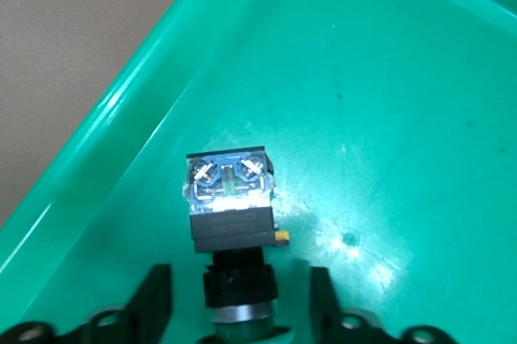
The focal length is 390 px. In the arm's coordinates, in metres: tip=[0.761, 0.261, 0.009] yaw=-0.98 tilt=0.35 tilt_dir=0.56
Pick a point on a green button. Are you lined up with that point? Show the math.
Green button: pixel (229, 233)
Spot straight below the gripper: (242, 287)
Offset right in the image ≈ -0.004 m
Offset up in the image ≈ 0.022 m
Image right, in the arm's axes = (cos(yaw), sin(yaw)) = (cos(-0.98), sin(-0.98)) = (0.557, -0.830)
Image up, in the arm's axes = (-sin(yaw), cos(yaw)) = (0.830, 0.557)
Move = offset right · image right + offset up · image up = -0.004 · (0.557, -0.830) + 0.022 · (0.830, 0.557) = (0.016, 0.016) m
New position = tip + move = (0.761, 0.261) + (0.016, 0.016) = (0.777, 0.277) m
Length of the move = √(0.016² + 0.016²) = 0.023 m
Lined up (within 0.02 m)? 0.023 ≥ 0.02, so no
